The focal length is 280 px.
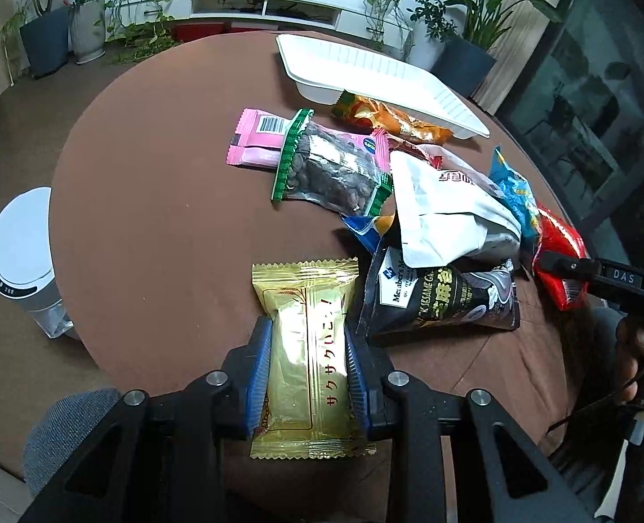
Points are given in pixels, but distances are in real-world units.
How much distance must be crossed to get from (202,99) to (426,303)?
0.29m

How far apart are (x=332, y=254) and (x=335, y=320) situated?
0.232 ft

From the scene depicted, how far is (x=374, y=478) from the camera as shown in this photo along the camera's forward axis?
0.11m

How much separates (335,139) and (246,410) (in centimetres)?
18.1

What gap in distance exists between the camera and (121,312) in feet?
0.40

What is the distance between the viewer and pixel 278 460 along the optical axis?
10.7 centimetres

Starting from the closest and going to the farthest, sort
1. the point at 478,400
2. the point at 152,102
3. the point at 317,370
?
the point at 478,400 < the point at 317,370 < the point at 152,102

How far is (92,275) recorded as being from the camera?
0.413 ft

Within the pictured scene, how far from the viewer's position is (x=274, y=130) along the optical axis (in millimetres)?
204

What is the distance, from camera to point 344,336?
0.352ft

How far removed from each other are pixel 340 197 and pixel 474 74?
2424 mm

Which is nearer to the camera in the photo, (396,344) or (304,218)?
(396,344)

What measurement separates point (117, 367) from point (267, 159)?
0.17m

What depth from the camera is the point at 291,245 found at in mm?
175

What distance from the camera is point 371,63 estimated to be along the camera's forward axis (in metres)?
0.38

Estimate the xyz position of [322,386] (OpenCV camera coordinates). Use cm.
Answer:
(0.1, 4.6, 9.7)

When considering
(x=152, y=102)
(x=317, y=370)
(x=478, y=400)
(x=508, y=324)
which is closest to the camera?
(x=478, y=400)

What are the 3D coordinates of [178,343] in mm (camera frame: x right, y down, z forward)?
(-72, 42, 125)

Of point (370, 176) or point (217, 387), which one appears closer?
point (217, 387)

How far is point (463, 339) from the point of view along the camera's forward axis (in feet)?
0.56

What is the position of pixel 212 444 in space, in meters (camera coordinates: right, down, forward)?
(-0.024, 0.042, 0.050)

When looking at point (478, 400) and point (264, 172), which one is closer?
point (478, 400)

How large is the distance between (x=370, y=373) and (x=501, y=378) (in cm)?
15.6
